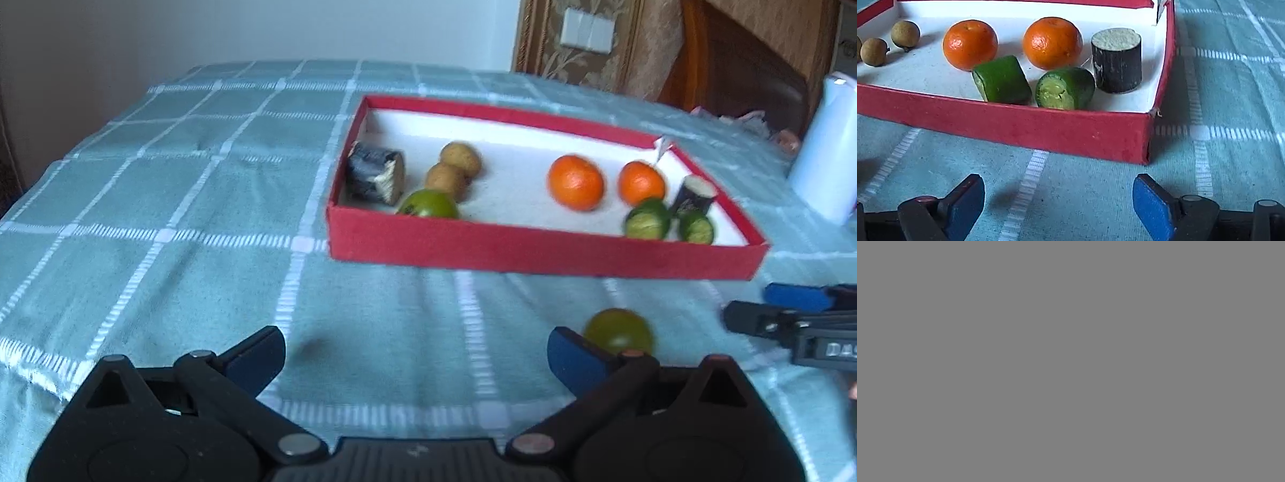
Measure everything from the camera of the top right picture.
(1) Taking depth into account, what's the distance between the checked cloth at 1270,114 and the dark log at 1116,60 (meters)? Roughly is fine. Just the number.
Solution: 0.12
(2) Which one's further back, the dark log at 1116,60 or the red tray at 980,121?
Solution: dark log
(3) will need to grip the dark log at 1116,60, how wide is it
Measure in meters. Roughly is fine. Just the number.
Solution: 0.03
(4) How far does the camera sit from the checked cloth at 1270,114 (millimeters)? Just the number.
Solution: 208
